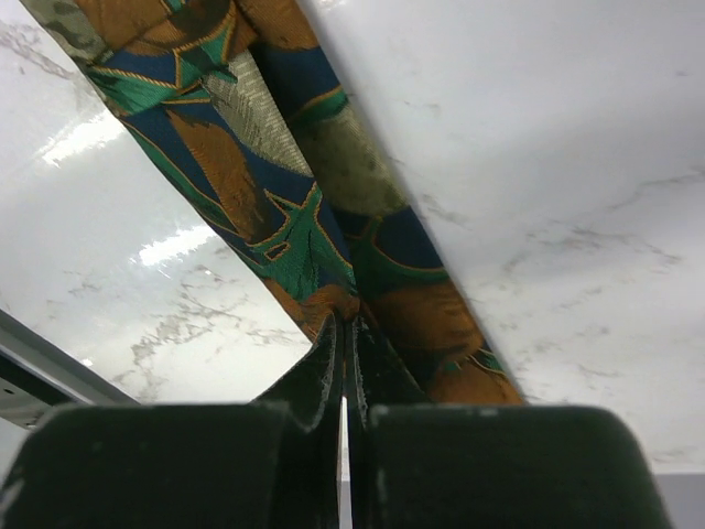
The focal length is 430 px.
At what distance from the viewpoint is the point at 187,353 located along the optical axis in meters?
0.227

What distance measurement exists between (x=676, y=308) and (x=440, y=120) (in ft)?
0.364

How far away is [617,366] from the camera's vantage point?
178 mm

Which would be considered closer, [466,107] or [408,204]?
[466,107]

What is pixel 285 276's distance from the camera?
14.8 cm

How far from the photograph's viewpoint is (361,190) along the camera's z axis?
5.15 inches

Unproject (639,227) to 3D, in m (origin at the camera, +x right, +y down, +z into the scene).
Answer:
(0.088, -0.012, 0.130)

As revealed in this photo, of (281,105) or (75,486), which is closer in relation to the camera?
(75,486)

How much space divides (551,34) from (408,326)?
0.356 feet

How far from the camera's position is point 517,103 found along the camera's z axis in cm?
11.0

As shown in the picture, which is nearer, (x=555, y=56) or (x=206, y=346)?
(x=555, y=56)

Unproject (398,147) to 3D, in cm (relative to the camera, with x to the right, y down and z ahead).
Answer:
(1.4, -3.4, 12.4)

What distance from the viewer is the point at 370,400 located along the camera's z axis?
7.7 centimetres

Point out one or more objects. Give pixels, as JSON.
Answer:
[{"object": "tie", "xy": [275, 187]}]

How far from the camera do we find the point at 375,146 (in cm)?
12.4

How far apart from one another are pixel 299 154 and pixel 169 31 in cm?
4.1

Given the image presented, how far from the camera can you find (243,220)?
0.137m

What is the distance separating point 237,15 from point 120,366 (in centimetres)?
22.2
